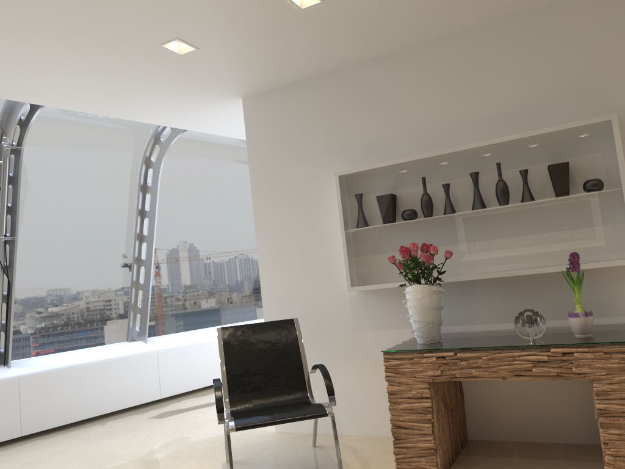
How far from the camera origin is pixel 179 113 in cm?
504

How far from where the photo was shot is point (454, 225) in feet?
12.3

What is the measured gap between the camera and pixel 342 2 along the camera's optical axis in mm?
3336

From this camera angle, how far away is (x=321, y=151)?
4.42 meters

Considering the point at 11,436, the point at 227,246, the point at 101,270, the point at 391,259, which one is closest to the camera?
the point at 391,259

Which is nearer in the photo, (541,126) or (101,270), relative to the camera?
(541,126)

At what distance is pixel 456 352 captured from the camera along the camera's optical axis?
3.12 meters

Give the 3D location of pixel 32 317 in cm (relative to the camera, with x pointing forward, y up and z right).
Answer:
(578, -89, -299)

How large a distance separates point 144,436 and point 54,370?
4.41 ft

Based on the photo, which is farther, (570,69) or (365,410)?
(365,410)

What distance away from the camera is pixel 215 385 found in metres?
3.46

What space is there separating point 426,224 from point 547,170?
855 millimetres

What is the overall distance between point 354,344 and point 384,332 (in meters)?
0.27

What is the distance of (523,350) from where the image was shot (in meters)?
2.95

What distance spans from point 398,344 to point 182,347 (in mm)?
3842

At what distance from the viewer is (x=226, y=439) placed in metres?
3.75

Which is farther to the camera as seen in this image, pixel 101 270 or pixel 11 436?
pixel 101 270

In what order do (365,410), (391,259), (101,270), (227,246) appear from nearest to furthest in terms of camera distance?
(391,259) → (365,410) → (101,270) → (227,246)

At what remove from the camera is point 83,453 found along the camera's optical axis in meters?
4.54

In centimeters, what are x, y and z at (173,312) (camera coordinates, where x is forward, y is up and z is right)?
(714, -103, -183)

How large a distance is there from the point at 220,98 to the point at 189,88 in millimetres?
355

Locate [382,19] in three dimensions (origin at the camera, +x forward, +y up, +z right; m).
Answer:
(3.61, 1.43, 0.47)

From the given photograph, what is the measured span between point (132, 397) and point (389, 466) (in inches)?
144
